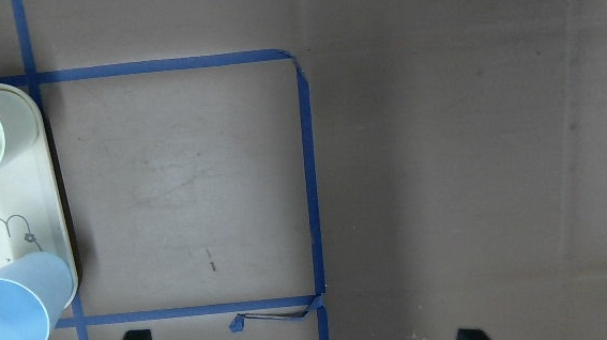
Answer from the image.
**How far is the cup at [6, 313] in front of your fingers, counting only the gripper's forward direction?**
27.7 cm.

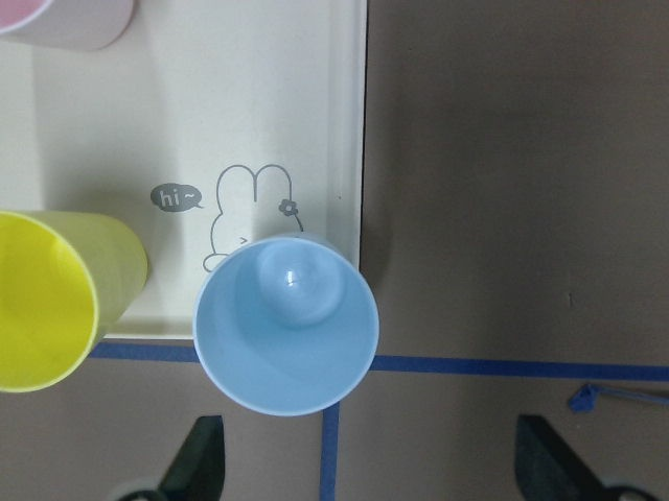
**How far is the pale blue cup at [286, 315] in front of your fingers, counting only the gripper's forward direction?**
12.4 cm.

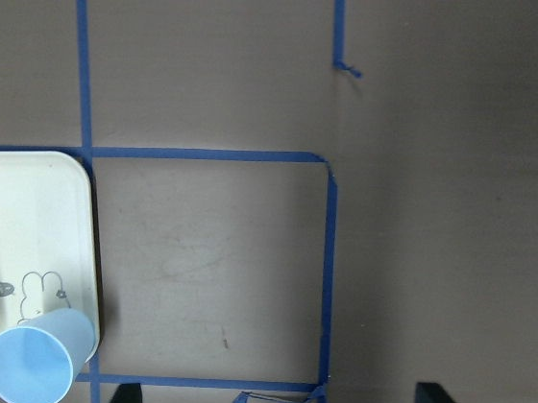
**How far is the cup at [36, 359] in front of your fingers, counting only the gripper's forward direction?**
26.8 cm.

